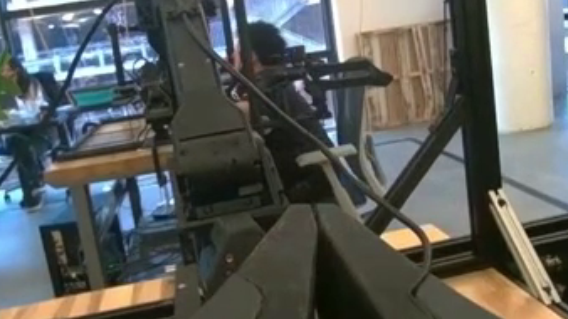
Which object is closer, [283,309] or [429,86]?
[283,309]

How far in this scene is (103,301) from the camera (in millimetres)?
792

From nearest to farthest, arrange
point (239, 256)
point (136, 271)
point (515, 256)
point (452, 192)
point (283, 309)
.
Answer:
1. point (283, 309)
2. point (239, 256)
3. point (515, 256)
4. point (136, 271)
5. point (452, 192)

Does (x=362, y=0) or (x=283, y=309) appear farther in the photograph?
(x=362, y=0)

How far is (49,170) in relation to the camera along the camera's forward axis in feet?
6.096

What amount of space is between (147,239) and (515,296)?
7.518 ft

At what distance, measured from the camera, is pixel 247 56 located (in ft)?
6.895

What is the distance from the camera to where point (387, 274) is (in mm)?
75

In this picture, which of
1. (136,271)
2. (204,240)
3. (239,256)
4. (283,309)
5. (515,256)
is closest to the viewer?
(283,309)

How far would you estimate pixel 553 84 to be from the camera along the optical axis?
14.346ft

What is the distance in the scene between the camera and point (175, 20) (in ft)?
1.614

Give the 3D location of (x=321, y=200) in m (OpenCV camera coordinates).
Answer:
(0.153, 0.165, 2.238)

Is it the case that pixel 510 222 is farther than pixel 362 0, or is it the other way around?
pixel 362 0

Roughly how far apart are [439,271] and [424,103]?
423.5cm

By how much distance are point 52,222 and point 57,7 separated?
217.3 cm

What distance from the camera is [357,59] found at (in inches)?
81.70

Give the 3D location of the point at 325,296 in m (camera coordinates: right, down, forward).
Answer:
(0.007, 0.022, 0.090)

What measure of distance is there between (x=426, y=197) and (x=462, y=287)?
282.0 cm

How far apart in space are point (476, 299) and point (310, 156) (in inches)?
59.60

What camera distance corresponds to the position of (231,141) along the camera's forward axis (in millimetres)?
427

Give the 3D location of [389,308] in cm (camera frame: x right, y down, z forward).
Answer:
(1.2, 1.8, 6.6)

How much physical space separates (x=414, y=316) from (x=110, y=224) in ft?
8.426

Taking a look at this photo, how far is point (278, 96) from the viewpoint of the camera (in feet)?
6.743
